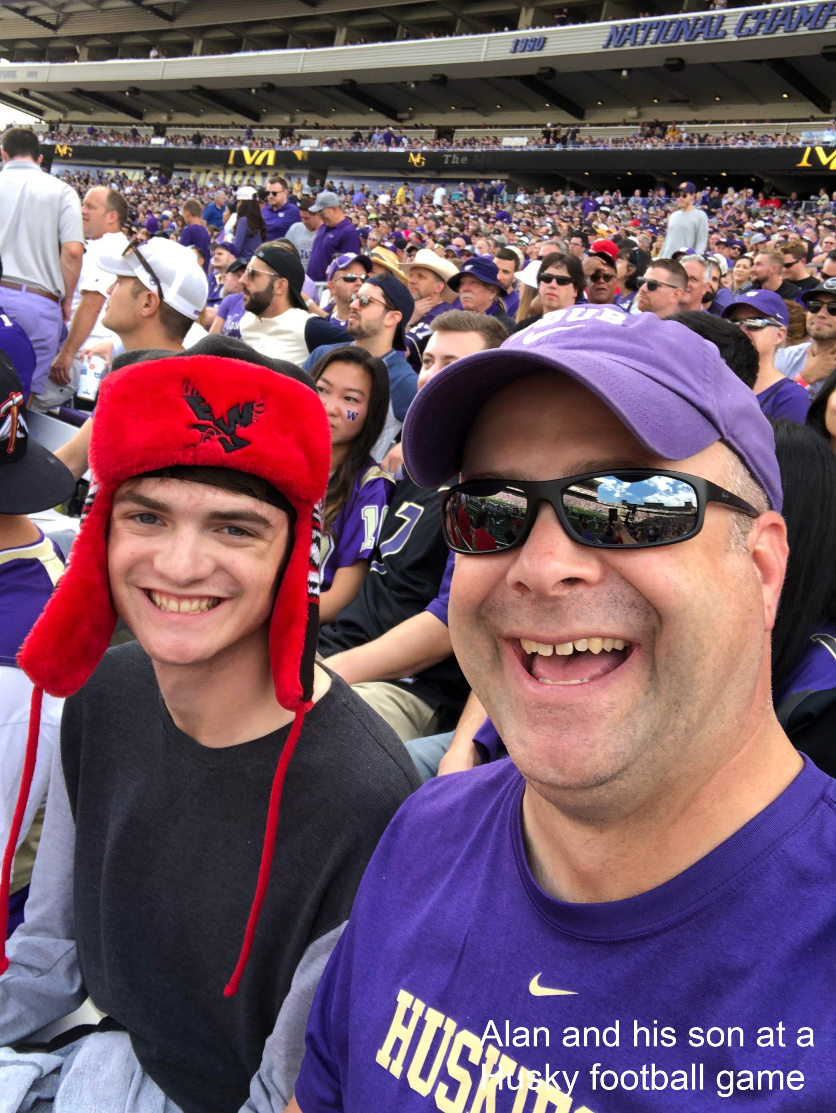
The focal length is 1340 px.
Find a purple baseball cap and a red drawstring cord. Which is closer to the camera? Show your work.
Purple baseball cap: at (619, 375), depth: about 83.2 cm
Red drawstring cord: at (266, 851), depth: about 107.3 cm
Compare the depths: 83.2 < 107.3
Answer: purple baseball cap
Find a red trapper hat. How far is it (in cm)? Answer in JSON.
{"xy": [191, 435], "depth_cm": 109.9}
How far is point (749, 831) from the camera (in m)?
0.81
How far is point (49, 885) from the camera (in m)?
1.24
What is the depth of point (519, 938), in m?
0.85
